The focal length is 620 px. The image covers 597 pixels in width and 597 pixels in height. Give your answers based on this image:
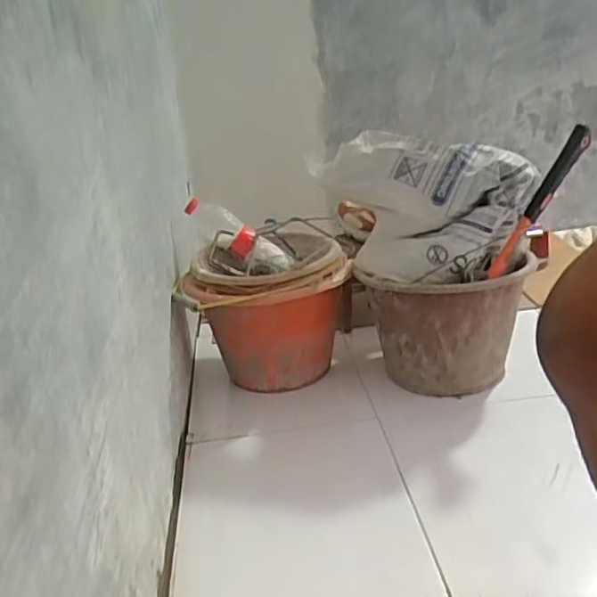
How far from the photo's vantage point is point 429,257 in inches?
36.56

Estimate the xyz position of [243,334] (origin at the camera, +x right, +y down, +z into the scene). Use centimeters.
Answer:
(-9.1, 6.0, 102.1)

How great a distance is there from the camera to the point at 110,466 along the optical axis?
0.55 meters

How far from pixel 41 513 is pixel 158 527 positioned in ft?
1.16

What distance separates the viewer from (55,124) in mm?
504

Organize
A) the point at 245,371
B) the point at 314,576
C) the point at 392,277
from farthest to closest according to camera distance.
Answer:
the point at 245,371 → the point at 392,277 → the point at 314,576

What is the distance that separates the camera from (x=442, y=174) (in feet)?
3.04

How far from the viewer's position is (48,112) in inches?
19.39

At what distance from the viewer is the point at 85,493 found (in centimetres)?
47.4

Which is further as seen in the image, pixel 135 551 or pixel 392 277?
pixel 392 277

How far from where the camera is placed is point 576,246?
1.75 m

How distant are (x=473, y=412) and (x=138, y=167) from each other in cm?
63.6

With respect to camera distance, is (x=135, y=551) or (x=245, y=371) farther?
(x=245, y=371)

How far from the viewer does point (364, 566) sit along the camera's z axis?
0.69 meters

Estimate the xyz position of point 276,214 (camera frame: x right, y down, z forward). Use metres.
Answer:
(-0.098, -0.380, 2.781)

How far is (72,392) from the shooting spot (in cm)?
46.9

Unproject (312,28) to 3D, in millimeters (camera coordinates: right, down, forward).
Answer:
(36, -704, 1606)

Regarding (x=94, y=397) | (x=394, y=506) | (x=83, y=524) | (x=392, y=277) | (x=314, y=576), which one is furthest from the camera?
(x=392, y=277)

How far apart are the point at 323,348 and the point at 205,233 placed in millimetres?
321

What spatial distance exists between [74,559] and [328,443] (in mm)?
559

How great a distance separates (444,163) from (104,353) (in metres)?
0.60

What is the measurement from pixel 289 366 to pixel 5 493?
2.481ft

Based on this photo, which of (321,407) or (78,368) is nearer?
(78,368)
